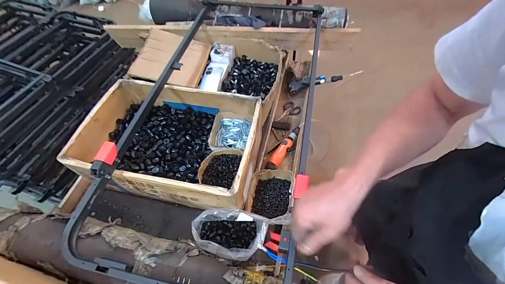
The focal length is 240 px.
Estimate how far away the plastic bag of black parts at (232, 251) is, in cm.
64.4
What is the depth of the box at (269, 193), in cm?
73.1
